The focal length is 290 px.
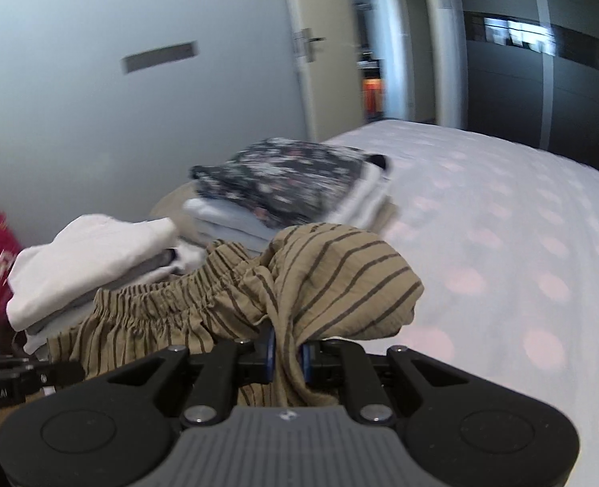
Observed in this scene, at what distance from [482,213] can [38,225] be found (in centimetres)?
173.5

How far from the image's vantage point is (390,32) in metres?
2.719

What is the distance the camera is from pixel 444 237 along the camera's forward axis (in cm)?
54.3

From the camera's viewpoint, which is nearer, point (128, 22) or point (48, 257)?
point (48, 257)

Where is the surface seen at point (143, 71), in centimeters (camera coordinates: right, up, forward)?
(-78.8, 89.2, 119.8)

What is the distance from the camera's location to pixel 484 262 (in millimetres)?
464

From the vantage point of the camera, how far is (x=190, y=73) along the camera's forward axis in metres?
1.390

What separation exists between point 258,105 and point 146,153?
0.788m

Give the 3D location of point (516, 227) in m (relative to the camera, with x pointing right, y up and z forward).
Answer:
(0.483, 0.040, 0.539)

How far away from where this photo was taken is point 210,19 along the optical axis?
1320 millimetres

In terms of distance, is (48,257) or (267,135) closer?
(48,257)

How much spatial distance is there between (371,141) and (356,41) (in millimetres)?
1737

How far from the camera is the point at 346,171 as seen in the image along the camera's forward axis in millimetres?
499

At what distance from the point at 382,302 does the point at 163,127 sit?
1.618 metres

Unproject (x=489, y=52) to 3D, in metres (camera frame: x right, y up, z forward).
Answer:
(1.429, 1.440, 1.557)

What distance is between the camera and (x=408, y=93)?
122.67 inches

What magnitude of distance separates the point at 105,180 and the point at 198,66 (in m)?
0.805

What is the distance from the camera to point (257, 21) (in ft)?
5.001

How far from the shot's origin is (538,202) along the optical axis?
2.041 ft

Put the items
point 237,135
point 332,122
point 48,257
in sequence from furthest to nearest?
point 332,122 → point 237,135 → point 48,257

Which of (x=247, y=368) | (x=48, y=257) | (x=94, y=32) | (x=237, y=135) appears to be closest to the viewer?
(x=247, y=368)

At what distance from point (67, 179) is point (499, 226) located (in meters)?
1.670

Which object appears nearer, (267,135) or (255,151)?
(255,151)
